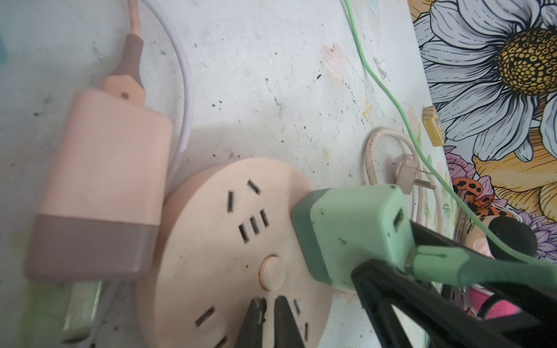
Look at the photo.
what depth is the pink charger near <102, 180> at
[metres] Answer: Roughly 0.058 m.
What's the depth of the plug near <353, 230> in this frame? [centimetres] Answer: 9.5 cm, roughly.
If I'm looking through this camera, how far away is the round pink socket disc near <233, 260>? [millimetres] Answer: About 93 mm from the camera.
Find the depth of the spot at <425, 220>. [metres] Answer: 0.342 m.
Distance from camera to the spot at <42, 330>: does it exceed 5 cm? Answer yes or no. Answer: Yes.
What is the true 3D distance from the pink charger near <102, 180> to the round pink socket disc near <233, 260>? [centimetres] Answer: Best guess: 5.4 cm.
